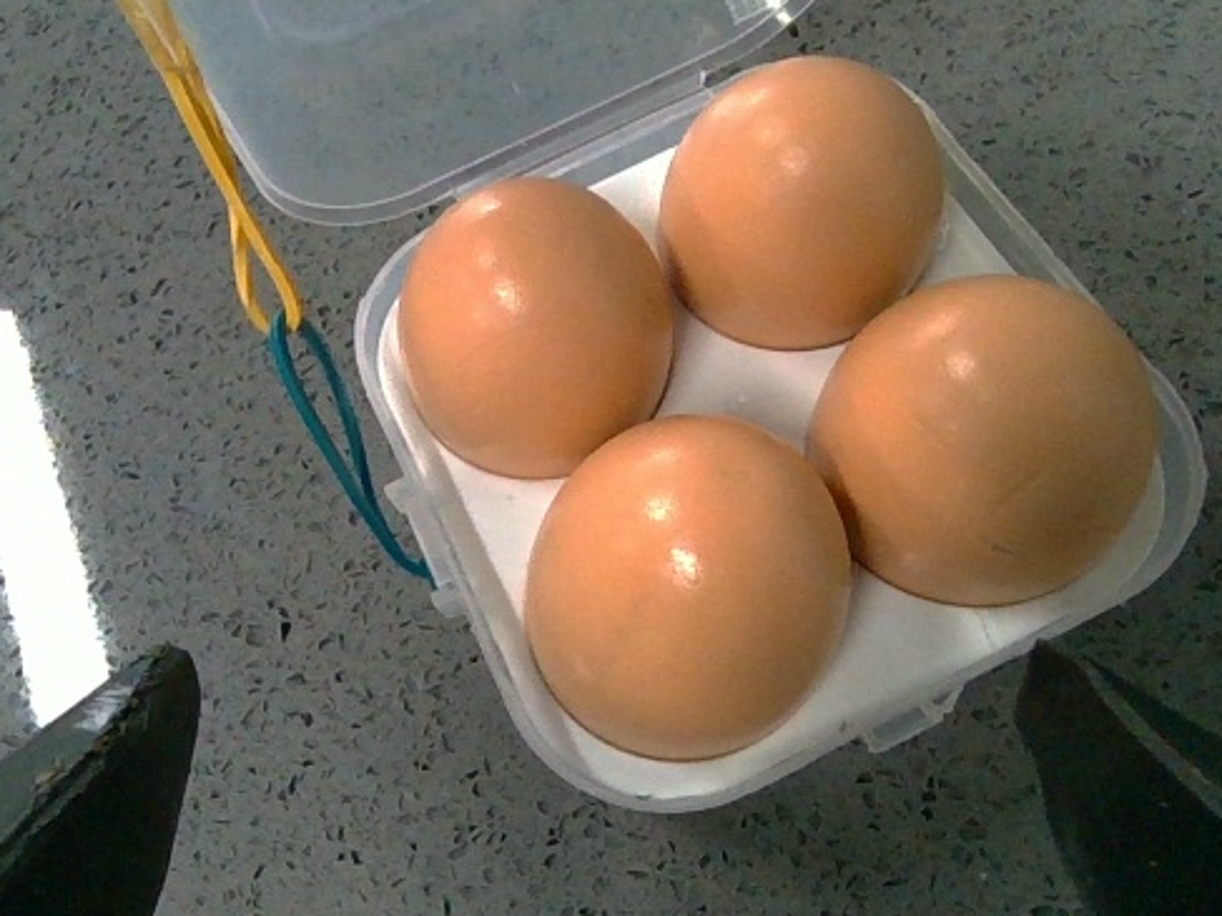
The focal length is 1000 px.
Please compute the straight-line distance between the egg seen at (688, 583) and the box seen at (917, 666). Report lengths in centimetres. A rough figure will do. Return JSON.
Answer:
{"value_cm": 4}
The egg seen at (688, 583) width (centimetres)? A rough figure will do. Return JSON.
Answer:
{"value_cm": 4}
